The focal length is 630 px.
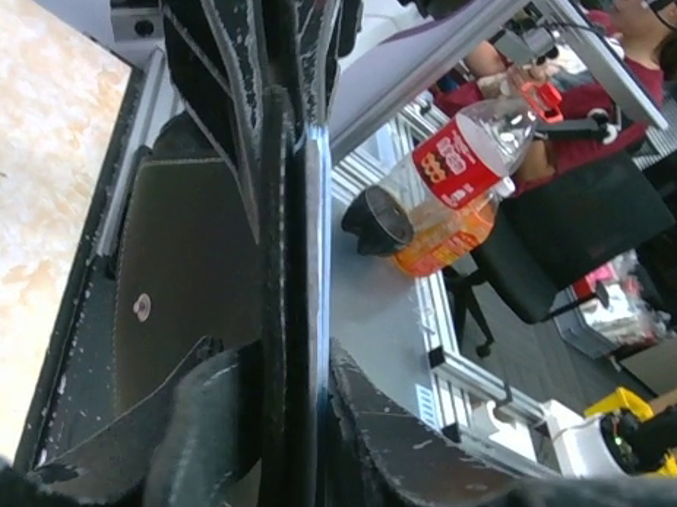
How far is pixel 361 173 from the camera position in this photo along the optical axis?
3.614 ft

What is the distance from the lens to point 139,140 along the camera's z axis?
2.329 feet

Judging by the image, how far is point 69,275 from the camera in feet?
1.796

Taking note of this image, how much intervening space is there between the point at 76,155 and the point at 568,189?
2.599m

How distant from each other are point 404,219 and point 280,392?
2.727 feet

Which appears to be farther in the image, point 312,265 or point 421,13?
point 421,13

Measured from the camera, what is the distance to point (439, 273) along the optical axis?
1108mm

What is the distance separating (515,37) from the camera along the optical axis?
104.9 cm

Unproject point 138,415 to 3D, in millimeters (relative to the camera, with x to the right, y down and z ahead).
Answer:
(-30, 25, 93)

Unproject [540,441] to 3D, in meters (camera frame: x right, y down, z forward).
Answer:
(0.318, 0.301, 1.037)

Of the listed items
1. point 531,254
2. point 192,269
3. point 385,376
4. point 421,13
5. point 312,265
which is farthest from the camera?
point 531,254

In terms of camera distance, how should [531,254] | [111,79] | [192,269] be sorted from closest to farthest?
[192,269], [111,79], [531,254]

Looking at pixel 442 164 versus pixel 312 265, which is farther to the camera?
pixel 442 164

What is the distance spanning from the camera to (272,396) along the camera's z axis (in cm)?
11.6

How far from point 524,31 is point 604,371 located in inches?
144.38

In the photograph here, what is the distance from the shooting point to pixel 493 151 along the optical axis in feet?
2.759

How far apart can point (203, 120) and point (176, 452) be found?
12.2cm

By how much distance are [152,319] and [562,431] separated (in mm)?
966

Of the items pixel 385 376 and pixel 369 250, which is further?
pixel 369 250

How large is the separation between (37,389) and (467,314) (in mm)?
2634

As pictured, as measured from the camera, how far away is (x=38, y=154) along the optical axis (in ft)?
1.955

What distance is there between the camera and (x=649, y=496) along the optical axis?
0.112 feet

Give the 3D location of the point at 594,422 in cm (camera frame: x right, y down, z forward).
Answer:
(39.1, 26.3, 101.3)
